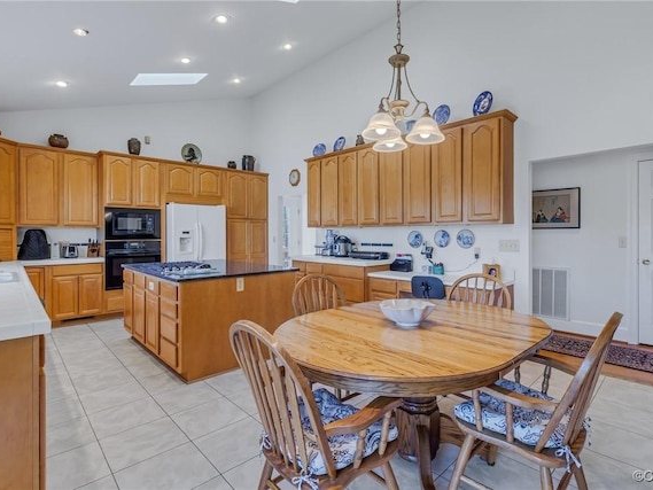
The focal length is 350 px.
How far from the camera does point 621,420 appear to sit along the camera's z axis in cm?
225

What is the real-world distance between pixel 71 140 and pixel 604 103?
642 centimetres

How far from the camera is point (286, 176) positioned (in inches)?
250

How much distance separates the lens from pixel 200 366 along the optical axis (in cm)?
302

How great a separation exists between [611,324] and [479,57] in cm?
347

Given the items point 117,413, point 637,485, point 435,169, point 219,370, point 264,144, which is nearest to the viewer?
point 637,485

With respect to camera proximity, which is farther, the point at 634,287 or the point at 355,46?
the point at 355,46

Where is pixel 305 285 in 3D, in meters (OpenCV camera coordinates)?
(-0.15, 0.29, 2.59)

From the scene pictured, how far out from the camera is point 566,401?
1.15m

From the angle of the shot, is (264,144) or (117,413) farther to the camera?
(264,144)

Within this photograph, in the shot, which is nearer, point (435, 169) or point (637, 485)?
point (637, 485)

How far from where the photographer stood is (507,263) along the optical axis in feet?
11.8

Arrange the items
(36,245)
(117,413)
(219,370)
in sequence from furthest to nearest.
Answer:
1. (36,245)
2. (219,370)
3. (117,413)

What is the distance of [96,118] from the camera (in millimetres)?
5363

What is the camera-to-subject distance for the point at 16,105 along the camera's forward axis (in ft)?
15.1

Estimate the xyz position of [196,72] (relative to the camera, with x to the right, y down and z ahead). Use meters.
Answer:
(-1.82, -2.42, 5.04)

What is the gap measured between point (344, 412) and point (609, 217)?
401 centimetres

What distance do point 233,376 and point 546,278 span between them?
12.6 ft

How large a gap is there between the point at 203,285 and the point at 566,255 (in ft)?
13.5

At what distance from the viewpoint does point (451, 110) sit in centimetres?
400

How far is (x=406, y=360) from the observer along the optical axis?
1.36 m

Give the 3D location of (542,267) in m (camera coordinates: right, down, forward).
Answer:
(2.72, 0.29, 4.37)

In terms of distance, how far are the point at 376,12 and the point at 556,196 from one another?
3170mm
